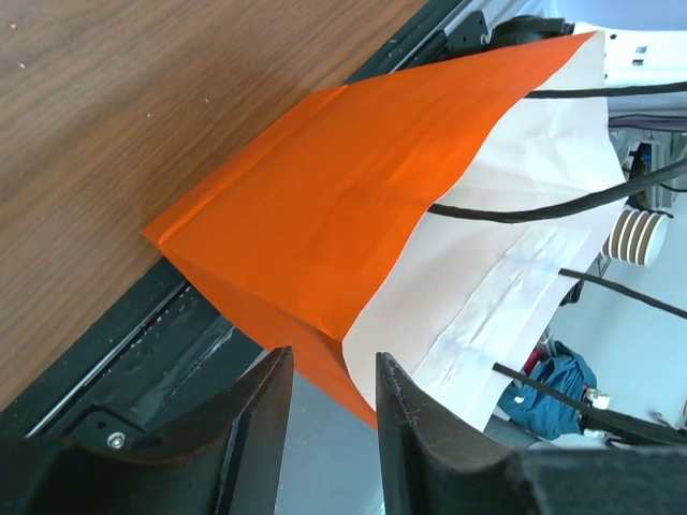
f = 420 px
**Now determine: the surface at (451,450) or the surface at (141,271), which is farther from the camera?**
surface at (141,271)

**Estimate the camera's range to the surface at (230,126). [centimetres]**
36.8

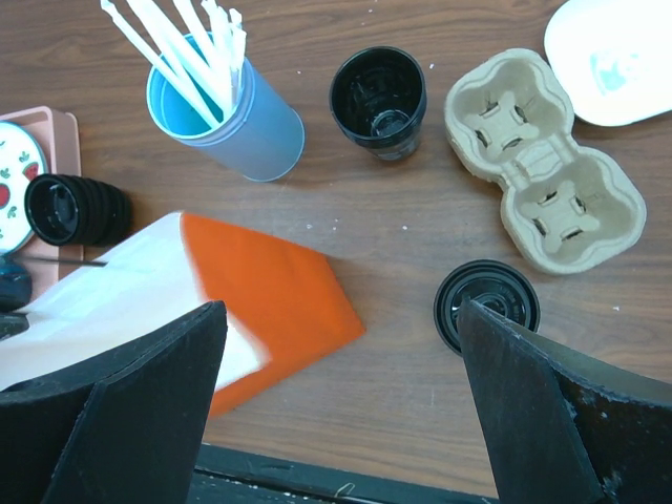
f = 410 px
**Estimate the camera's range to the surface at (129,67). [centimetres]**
60.2

